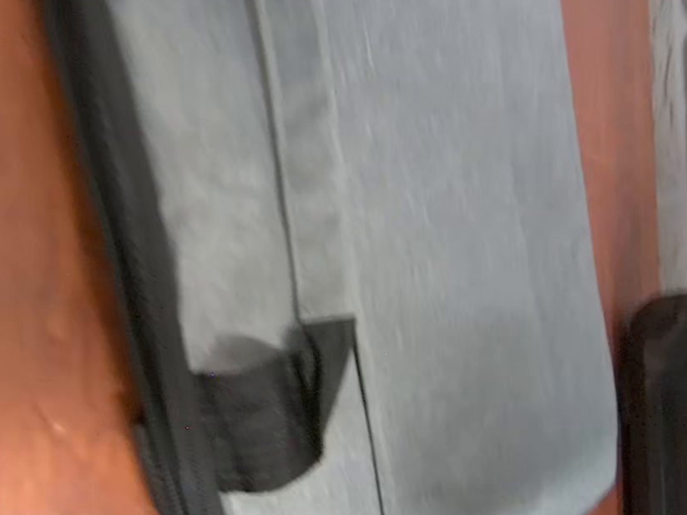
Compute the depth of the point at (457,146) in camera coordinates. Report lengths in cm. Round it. 28
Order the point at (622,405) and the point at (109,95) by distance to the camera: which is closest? point at (109,95)
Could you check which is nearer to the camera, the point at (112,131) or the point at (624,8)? point at (112,131)
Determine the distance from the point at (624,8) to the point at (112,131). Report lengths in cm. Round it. 54
